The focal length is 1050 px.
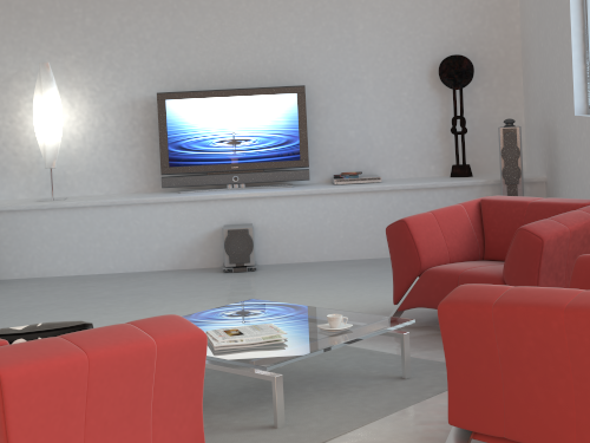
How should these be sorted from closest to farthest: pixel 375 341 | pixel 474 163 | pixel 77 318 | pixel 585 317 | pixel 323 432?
pixel 585 317 → pixel 323 432 → pixel 375 341 → pixel 77 318 → pixel 474 163

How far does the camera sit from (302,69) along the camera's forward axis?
973cm

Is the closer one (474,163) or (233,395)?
(233,395)

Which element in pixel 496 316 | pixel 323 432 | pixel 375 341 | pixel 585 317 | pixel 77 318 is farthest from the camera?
pixel 77 318

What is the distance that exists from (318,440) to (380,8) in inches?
237

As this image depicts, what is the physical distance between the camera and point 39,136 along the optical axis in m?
9.35

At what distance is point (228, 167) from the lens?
9554mm

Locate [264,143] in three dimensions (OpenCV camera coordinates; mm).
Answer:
(-276, -714, 9555)

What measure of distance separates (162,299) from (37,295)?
1122 millimetres

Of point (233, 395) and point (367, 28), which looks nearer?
point (233, 395)

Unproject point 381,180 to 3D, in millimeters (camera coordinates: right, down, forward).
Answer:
(786, -377, 9507)

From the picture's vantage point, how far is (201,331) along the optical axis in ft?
12.5

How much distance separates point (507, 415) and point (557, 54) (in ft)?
17.7

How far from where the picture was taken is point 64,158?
971cm

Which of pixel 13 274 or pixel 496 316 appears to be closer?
pixel 496 316

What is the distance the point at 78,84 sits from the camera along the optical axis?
964 cm

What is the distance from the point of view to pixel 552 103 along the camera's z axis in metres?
8.96

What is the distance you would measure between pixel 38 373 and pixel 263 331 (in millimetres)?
2045

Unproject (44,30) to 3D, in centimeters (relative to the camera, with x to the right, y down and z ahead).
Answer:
(-233, -177, 956)

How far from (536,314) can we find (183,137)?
20.1ft

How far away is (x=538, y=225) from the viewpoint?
5.84 metres

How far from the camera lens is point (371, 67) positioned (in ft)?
32.0

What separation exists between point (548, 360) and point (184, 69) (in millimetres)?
6481
